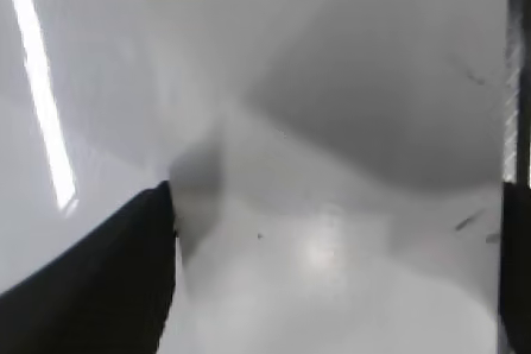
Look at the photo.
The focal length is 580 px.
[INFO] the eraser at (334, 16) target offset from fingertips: 1 mm to the right, 44 mm up, 3 mm forward
